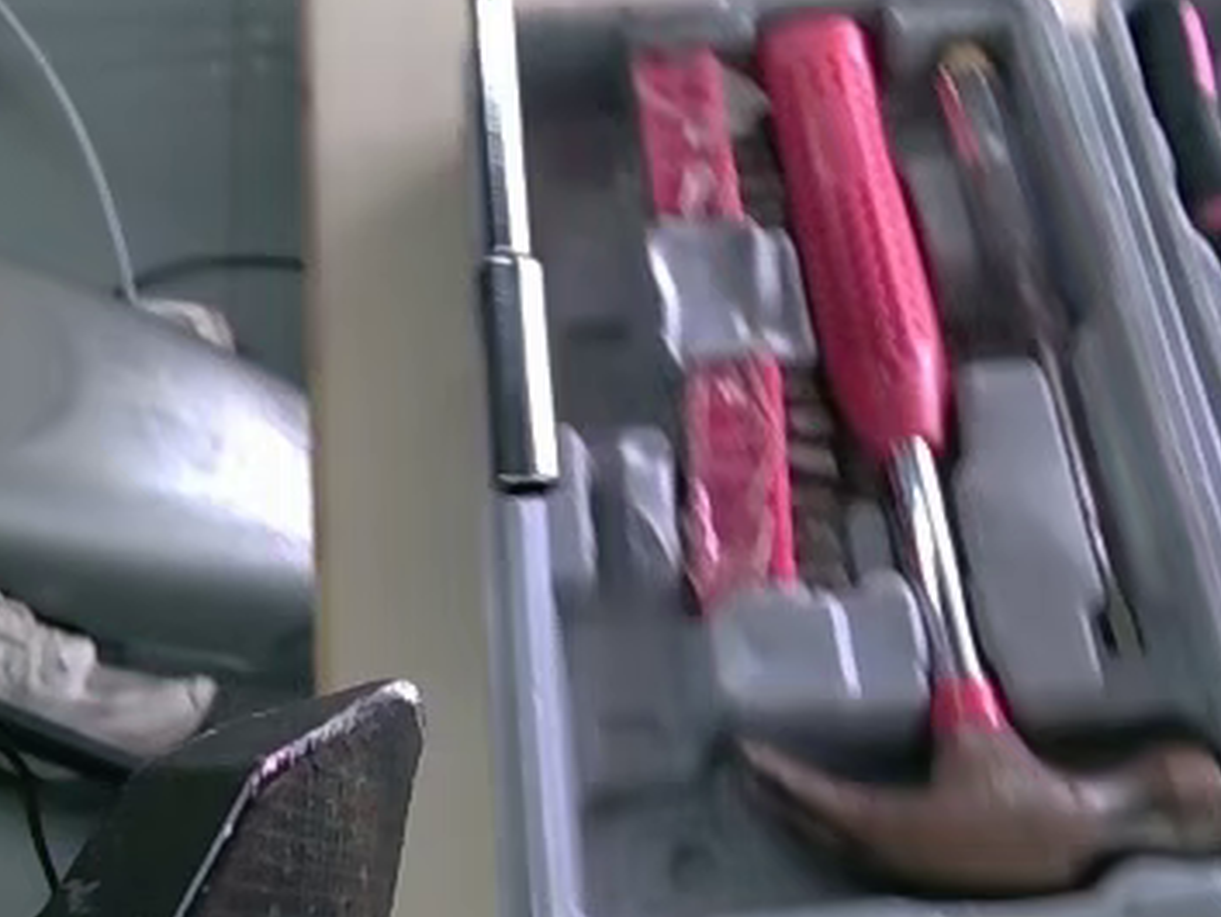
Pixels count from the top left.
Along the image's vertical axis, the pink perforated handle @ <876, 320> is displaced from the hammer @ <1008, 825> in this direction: up.
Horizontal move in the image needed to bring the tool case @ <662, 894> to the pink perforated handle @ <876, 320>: right.
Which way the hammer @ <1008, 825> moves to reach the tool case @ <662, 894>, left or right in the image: left.
